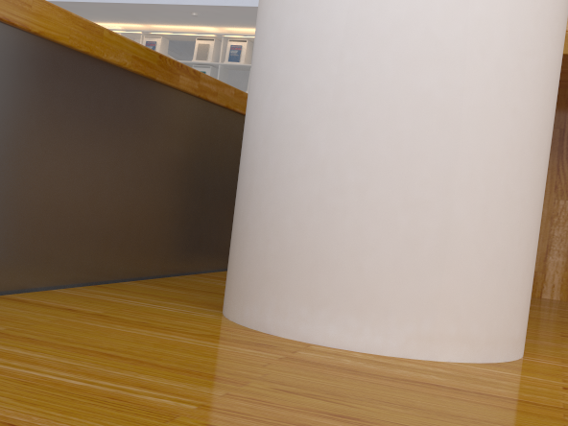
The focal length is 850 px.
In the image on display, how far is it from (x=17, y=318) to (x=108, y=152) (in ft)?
1.56

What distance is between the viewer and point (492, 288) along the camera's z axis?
108 cm

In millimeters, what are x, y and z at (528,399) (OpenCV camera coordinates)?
(246, 189, 879)

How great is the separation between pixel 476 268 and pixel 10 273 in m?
0.63

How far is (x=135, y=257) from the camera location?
1526 millimetres

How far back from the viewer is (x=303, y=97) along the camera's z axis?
3.55 ft

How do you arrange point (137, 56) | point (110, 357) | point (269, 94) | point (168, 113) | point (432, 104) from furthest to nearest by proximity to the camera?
point (168, 113) → point (137, 56) → point (269, 94) → point (432, 104) → point (110, 357)

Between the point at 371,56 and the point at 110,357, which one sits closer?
the point at 110,357

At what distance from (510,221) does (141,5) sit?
866cm

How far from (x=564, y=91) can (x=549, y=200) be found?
0.29 meters

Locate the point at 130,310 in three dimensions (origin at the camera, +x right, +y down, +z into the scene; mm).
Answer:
(-209, 133, 1143)

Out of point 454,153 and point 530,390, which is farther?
point 454,153

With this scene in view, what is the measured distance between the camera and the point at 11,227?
1.15m

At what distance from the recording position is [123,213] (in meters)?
1.46

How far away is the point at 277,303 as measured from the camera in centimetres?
109

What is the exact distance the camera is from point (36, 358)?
0.77 metres

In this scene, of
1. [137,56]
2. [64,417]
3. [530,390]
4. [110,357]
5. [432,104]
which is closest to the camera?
[64,417]

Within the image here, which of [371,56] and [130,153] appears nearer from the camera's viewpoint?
[371,56]

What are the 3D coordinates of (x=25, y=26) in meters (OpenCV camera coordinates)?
(-0.35, -0.25, 1.12)

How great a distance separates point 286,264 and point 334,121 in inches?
7.4

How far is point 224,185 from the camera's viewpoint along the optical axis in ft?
6.25

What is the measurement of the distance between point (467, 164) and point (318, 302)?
0.25 meters

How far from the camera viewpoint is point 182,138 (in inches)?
65.5
